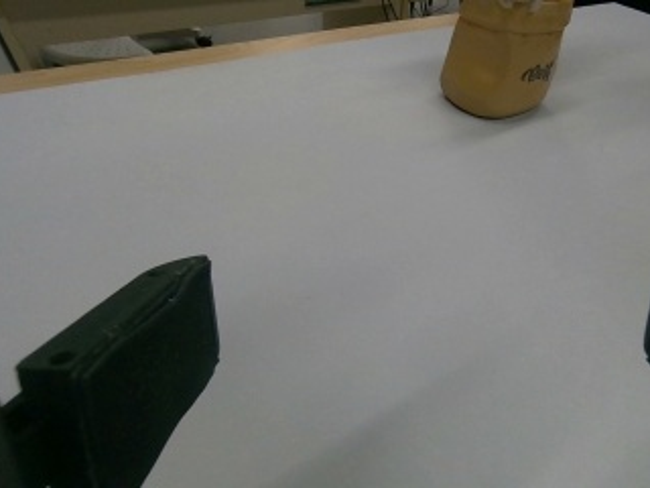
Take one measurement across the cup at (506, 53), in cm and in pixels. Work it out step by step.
Actual size ≈ 7.6 cm
Opposite edges: (452, 39), (556, 66)
Size in the image = √((556 − 452)² + (66 − 39)²) = 107 px
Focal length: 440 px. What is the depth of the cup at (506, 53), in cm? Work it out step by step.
Distance from the camera = focal length × actual size / size in the image = 440 × 7.6 / 107 = 31.3 cm
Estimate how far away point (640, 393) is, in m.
0.164
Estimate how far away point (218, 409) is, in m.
0.149
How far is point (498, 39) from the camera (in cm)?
28.7
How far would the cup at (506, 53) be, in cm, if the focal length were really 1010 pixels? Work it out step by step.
Distance from the camera = focal length × actual size / size in the image = 1010 × 7.6 / 107 = 71.7 cm
